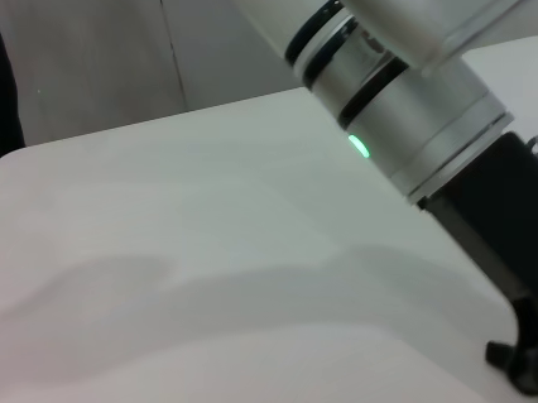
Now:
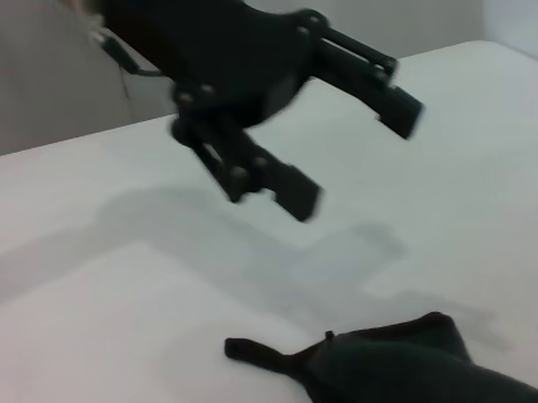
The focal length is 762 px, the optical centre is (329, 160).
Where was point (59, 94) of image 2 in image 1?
[115, 80]
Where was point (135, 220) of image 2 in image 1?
[197, 205]
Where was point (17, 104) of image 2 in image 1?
[74, 89]
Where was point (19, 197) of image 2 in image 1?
[84, 179]
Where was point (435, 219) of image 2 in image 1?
hidden
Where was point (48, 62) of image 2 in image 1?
[105, 49]
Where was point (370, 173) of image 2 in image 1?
hidden
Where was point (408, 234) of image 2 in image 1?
hidden
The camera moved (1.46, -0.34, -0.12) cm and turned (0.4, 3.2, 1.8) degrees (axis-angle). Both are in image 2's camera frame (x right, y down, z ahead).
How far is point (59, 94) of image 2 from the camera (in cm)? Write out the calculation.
Same point in image 1: (115, 80)
Lens distortion: small
Without the rotation = (115, 80) rotated by (-0.4, -3.2, -1.8) degrees = (66, 92)
Disparity in x = 66 − 59 = 7 px, too small to triangulate
Depth by eye ≈ 164.8 cm
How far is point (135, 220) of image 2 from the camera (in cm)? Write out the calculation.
Same point in image 1: (197, 205)
Lens distortion: small
Without the rotation = (197, 205) rotated by (-0.4, -3.2, -1.8) degrees = (154, 216)
Disparity in x = 154 − 135 = 19 px
Pixels from centre = 154 − 329 = -175 px
Depth = (focal length × move right − pixels from centre × move ahead) / disparity = (762 × 1.46 − (-175) × (-0.12)) / 19 = (1112.52 − 21) / 19 = 1091.52 / 19 = 57.4 cm
